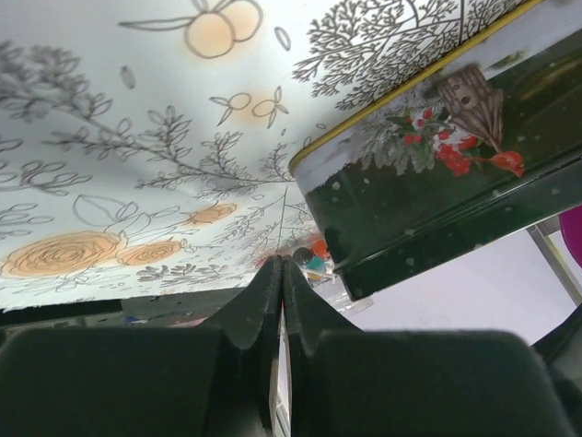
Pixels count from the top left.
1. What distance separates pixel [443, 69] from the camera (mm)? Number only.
108
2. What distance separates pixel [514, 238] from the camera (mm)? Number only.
860
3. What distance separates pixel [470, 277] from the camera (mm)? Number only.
880
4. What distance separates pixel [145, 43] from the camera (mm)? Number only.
63
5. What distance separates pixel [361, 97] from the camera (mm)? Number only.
112
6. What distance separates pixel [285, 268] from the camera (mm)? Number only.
127
